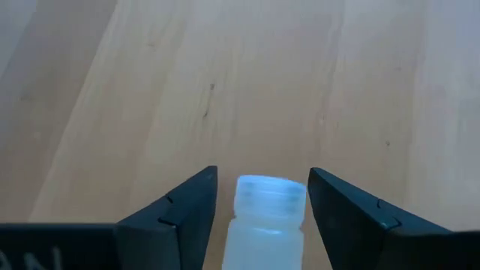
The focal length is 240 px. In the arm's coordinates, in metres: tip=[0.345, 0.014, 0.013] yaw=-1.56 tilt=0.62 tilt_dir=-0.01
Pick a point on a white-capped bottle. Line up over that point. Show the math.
White-capped bottle: at (268, 217)
Going straight down, the gripper lands at: (264, 179)
Offset right in the image ≈ 0.001 m
Offset up in the image ≈ -0.016 m
Image right, in the arm's axes = (cos(yaw), sin(yaw)) = (cos(-1.56), sin(-1.56)) = (0.011, -1.000)
Image up, in the arm's axes = (-sin(yaw), cos(yaw)) = (1.000, 0.011)
Move = offset right × image right + offset up × image up = 0.001 × (0.011, -1.000) + (-0.016) × (1.000, 0.011) = (-0.016, -0.001) m
Goal = tip + move = (0.345, 0.014) + (-0.016, -0.001) = (0.329, 0.013) m
Length of the move = √((-0.016)² + (-0.001)²) = 0.016 m
Lined up before moving (within 0.02 m)? 0.016 < 0.02, so yes
